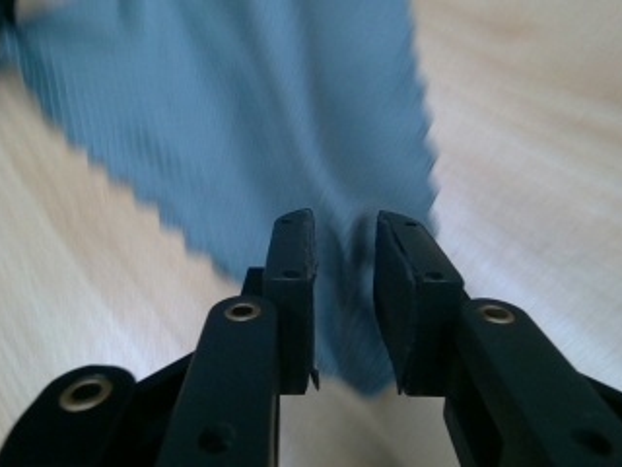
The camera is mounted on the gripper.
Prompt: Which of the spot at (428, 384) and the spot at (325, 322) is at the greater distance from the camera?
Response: The spot at (325, 322).

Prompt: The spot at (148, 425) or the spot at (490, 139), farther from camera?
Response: The spot at (490, 139).

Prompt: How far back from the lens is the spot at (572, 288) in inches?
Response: 4.5 inches.

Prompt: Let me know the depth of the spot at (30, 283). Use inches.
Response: 5.3 inches.

